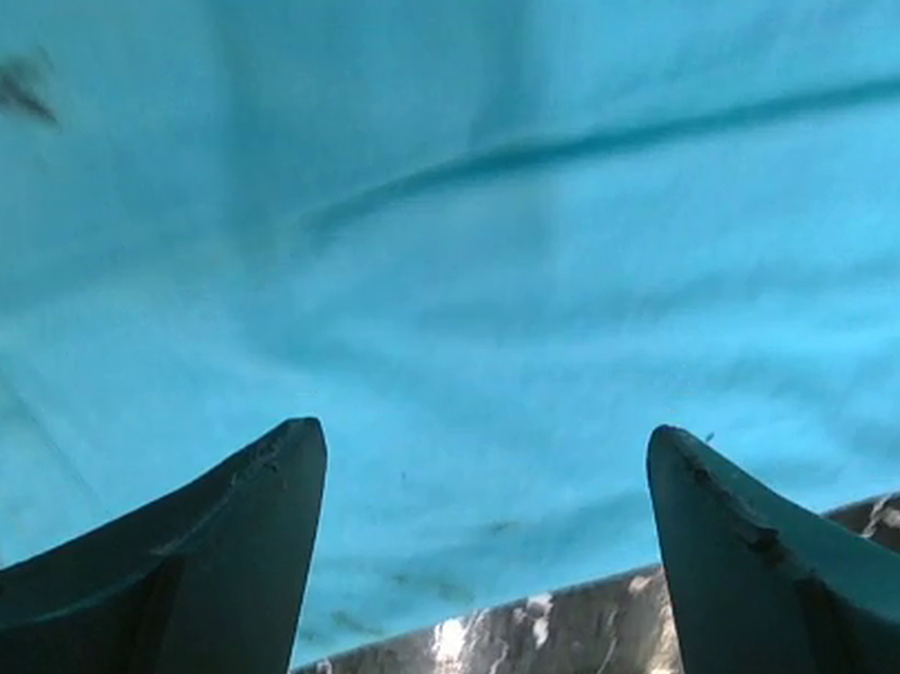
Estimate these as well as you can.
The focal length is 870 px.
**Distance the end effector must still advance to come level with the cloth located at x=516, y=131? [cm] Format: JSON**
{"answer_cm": 6.2}

